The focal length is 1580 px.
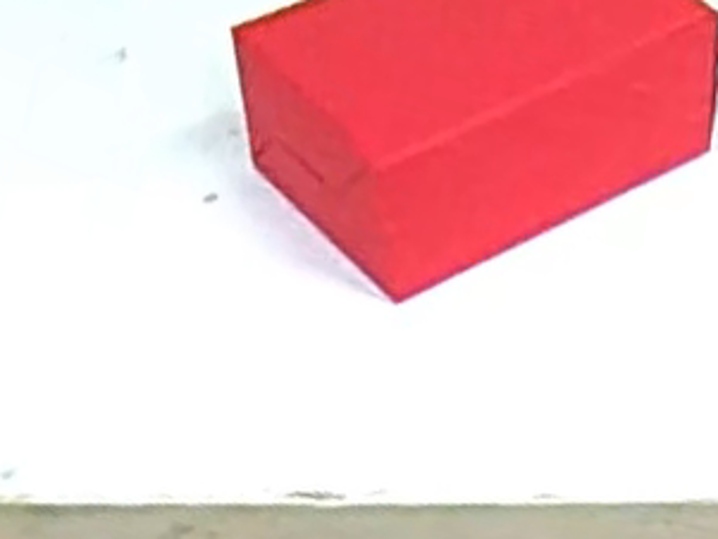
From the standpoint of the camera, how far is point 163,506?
0.364 m

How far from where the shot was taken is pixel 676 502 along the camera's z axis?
1.128 ft

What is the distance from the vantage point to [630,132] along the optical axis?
0.412 m

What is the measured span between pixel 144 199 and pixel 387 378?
105mm

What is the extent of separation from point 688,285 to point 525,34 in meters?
0.077

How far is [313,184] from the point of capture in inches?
16.34

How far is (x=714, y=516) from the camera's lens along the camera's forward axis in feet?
1.134

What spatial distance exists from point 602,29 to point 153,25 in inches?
6.90

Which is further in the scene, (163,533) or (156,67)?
(156,67)

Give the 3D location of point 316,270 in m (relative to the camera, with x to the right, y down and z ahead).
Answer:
(-0.011, 0.000, 0.417)

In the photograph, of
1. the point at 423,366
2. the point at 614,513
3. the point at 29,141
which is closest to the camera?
the point at 614,513

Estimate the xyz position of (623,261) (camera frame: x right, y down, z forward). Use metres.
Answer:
(0.069, -0.002, 0.409)

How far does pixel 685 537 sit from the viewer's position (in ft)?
1.148

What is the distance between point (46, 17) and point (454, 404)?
226 millimetres

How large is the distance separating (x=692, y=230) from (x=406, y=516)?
11.8cm

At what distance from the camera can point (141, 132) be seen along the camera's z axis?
1.557ft

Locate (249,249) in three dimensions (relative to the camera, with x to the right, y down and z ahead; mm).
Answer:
(-29, -5, 429)

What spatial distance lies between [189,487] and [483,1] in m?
0.146

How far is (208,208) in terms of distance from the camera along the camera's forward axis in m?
0.445

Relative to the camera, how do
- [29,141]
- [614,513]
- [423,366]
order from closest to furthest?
[614,513] < [423,366] < [29,141]

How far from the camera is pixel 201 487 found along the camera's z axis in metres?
0.365

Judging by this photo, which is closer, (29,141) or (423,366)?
(423,366)

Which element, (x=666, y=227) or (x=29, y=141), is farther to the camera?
(x=29, y=141)
